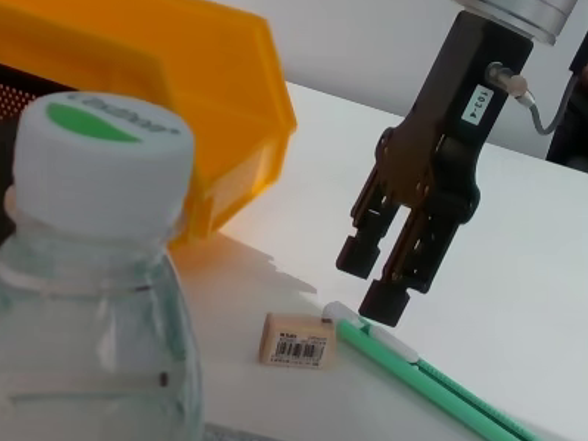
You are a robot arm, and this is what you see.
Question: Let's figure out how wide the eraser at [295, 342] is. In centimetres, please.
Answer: around 2.4 cm

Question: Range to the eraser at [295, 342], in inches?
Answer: around 16.5 in

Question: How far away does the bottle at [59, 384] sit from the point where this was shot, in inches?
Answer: around 6.5 in

